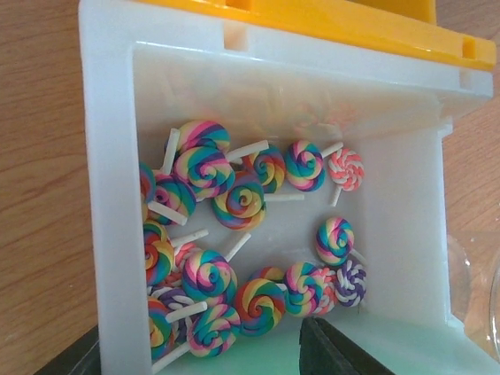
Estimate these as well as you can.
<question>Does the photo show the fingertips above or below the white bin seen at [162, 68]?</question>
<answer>Below</answer>
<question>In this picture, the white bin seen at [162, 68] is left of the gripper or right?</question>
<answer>Left</answer>
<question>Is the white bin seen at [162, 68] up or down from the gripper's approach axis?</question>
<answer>Up</answer>
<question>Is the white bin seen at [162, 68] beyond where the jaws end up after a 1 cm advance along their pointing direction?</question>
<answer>Yes</answer>
